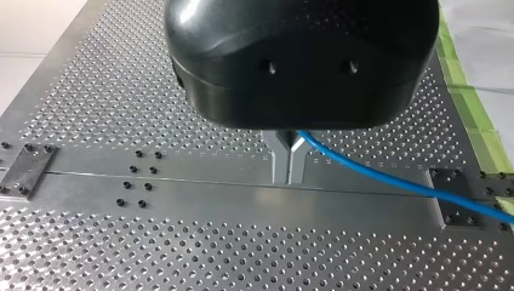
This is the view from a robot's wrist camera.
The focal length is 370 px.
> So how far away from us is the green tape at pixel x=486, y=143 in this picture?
Approximately 0.606 m
